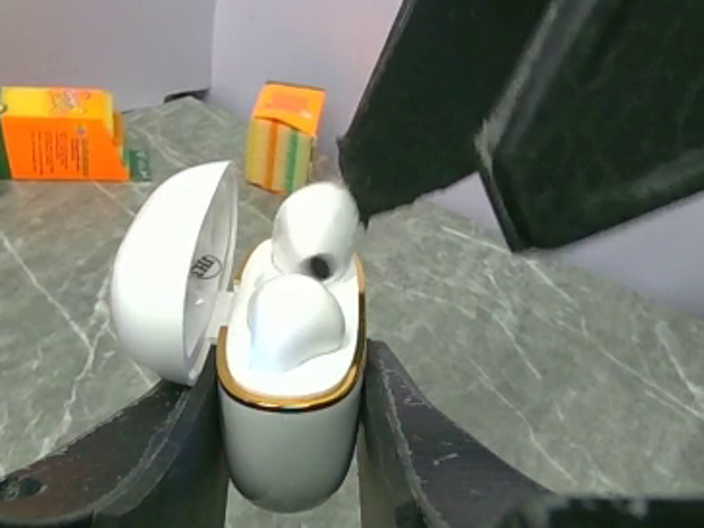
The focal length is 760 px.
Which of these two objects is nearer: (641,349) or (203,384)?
(203,384)

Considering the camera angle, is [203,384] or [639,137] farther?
[203,384]

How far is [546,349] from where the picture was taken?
0.621 meters

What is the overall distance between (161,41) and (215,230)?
845 millimetres

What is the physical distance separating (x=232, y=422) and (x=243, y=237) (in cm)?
59.1

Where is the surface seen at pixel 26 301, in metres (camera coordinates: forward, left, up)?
(0.568, 0.249, -0.029)

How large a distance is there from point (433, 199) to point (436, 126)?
712 millimetres

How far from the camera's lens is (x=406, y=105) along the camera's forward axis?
0.450 ft

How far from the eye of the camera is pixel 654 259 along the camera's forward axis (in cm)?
74.6

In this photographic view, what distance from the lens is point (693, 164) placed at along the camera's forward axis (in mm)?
80

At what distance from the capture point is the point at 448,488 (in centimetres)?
7.7

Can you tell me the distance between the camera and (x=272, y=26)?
0.901 meters

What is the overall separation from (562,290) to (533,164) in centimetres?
64.9

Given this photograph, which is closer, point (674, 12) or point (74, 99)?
point (674, 12)

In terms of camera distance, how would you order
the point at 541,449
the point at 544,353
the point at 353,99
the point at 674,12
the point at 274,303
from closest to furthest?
the point at 674,12, the point at 274,303, the point at 541,449, the point at 544,353, the point at 353,99

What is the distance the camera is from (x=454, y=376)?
1.882ft

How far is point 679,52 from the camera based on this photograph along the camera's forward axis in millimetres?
78

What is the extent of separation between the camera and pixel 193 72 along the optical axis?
0.968 meters

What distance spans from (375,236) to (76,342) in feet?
0.999

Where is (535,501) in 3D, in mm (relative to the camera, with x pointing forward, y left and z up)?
(35, -8, -11)

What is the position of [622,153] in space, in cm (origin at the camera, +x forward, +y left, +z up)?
(7.8, -2.8, 1.1)

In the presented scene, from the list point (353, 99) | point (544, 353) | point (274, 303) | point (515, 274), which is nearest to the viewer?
point (274, 303)

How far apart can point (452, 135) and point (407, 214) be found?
2.103 ft
